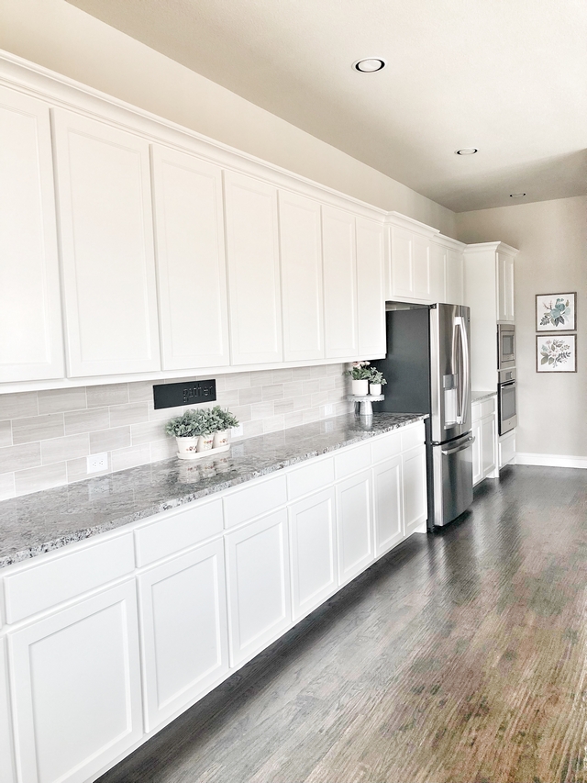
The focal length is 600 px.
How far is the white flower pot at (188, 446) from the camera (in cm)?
291.6
